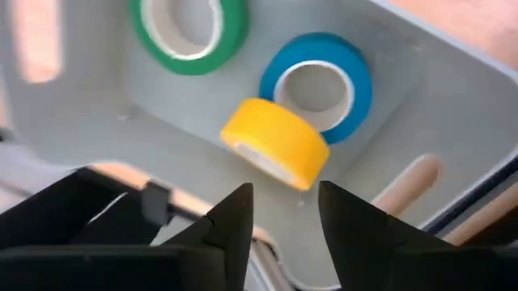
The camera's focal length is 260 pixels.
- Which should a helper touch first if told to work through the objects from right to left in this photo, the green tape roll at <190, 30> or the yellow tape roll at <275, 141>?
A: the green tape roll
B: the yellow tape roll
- B
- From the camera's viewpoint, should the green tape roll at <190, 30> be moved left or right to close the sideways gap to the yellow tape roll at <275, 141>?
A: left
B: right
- B
